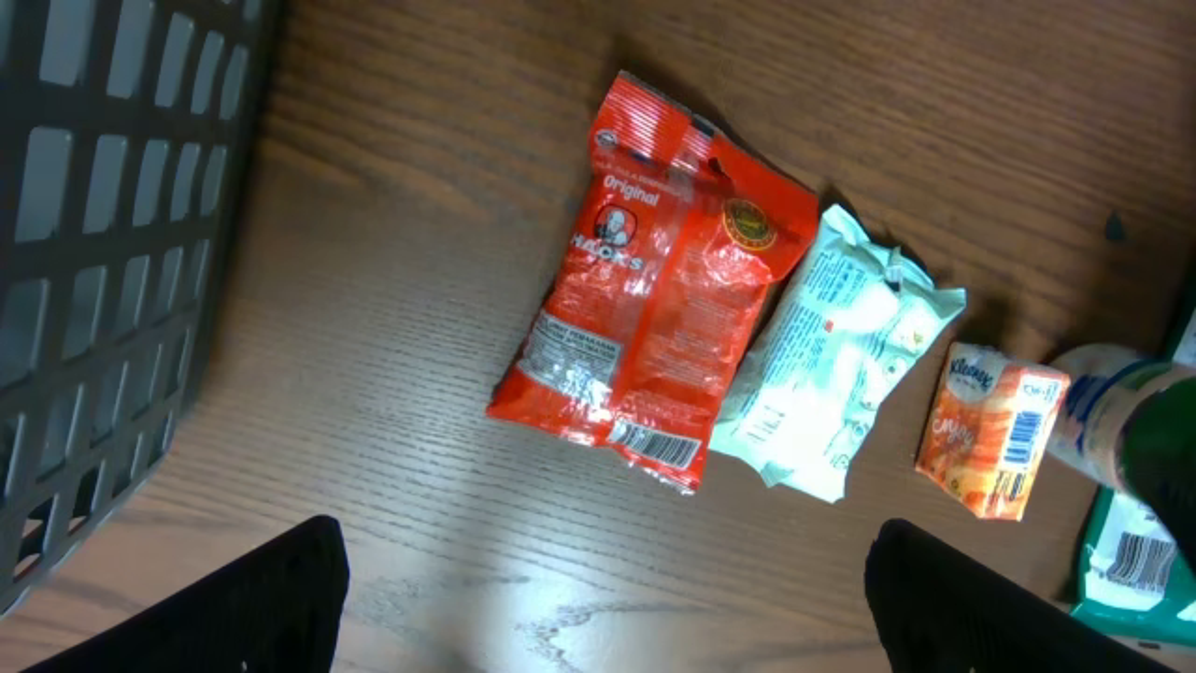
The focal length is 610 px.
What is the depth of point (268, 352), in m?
0.293
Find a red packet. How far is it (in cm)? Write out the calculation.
Pixel: (654, 281)
Edge pixels: (599, 445), (722, 132)
Span in the image = √((722 − 599)² + (445 − 132)²) = 336 px
Real span ≈ 15.2 cm
Depth = focal length × real span / span in the image = 610 × 15.2 / 336 = 27.6 cm
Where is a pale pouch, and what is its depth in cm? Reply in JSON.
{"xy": [832, 356], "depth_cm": 28.6}
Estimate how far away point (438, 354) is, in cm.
29.9
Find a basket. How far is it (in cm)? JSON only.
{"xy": [113, 225], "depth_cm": 16.7}
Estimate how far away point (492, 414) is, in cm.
29.0
